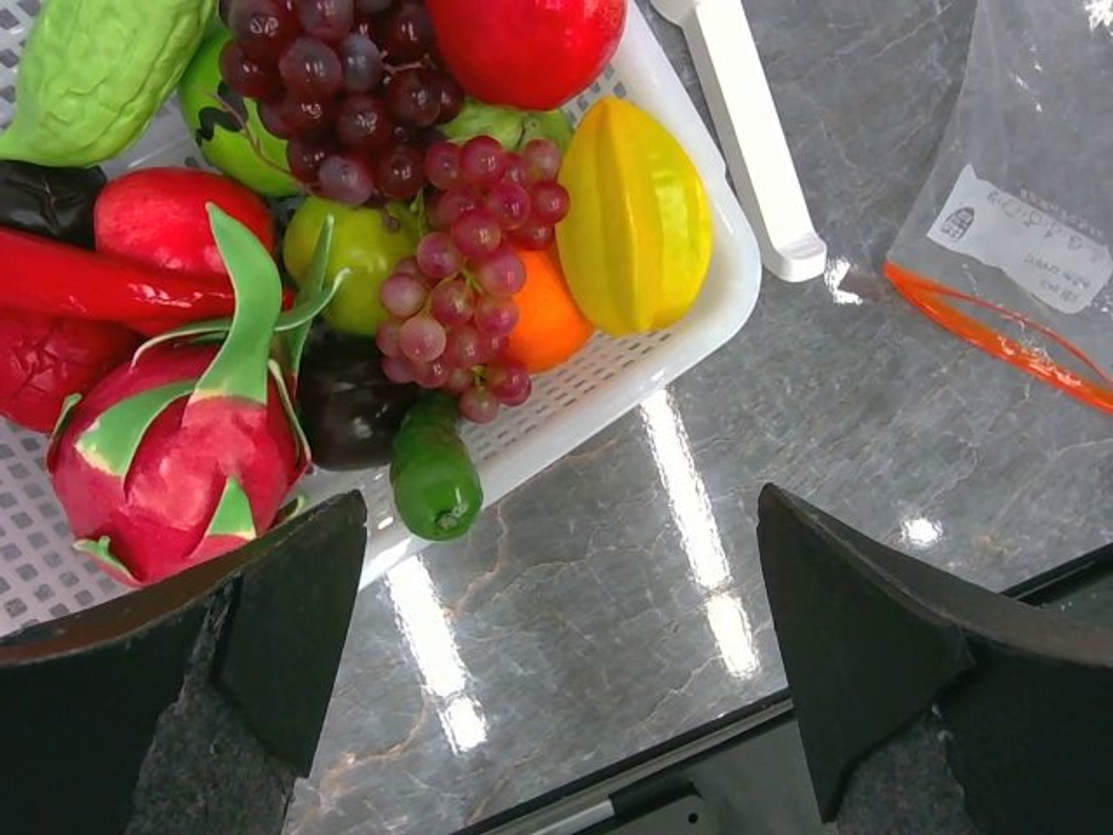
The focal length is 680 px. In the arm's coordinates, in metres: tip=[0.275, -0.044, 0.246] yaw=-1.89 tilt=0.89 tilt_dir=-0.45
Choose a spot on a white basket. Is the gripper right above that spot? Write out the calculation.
White basket: at (47, 581)
Where the gripper would land: (511, 467)
Gap right in the image ≈ -0.192 m
Gap up in the image ≈ -0.048 m
Image right, in the arm's axes = (cos(yaw), sin(yaw)) = (cos(-1.89), sin(-1.89)) = (-0.314, -0.949)
Image up, in the arm's axes = (-sin(yaw), cos(yaw)) = (0.949, -0.314)
Move = gap right * image right + gap up * image up = -0.192 * (-0.314, -0.949) + (-0.048) * (0.949, -0.314) = (0.015, 0.197) m
Target = tip + move = (0.275, -0.044) + (0.015, 0.197) = (0.290, 0.153) m
Length of the move = sqrt(0.015^2 + 0.197^2) = 0.198 m
Lined up (within 0.02 m)? 0.198 >= 0.02, so no
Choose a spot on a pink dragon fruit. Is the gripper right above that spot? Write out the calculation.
Pink dragon fruit: at (176, 461)
Where the gripper would land: (511, 467)
Gap right in the image ≈ -0.128 m
Gap up in the image ≈ 0.004 m
Image right, in the arm's axes = (cos(yaw), sin(yaw)) = (cos(-1.89), sin(-1.89)) = (-0.314, -0.949)
Image up, in the arm's axes = (-sin(yaw), cos(yaw)) = (0.949, -0.314)
Move = gap right * image right + gap up * image up = -0.128 * (-0.314, -0.949) + 0.004 * (0.949, -0.314) = (0.044, 0.120) m
Target = tip + move = (0.275, -0.044) + (0.044, 0.120) = (0.319, 0.076) m
Length of the move = sqrt(0.044^2 + 0.120^2) = 0.128 m
Lined up (within 0.02 m)? 0.128 >= 0.02, so no
